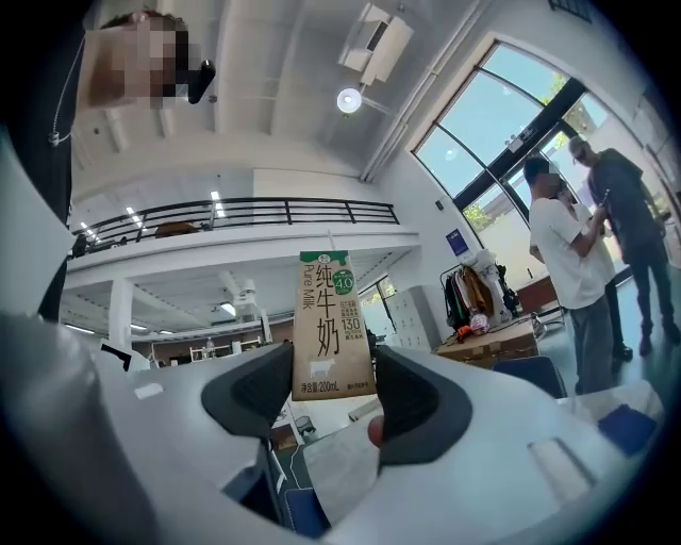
(1) Depth to the surface at (x=457, y=242), please. A rough figure will do.
Solution: Around 2.5 meters.
(2) Depth to the surface at (x=282, y=136), please. A rough figure will do.
Solution: Around 3.1 meters.
(3) Depth to the surface at (x=474, y=275), please. A rough figure will do.
Solution: Around 2.1 meters.
(4) Depth to the surface at (x=255, y=177), please. A rough figure will do.
Solution: Around 2.8 meters.
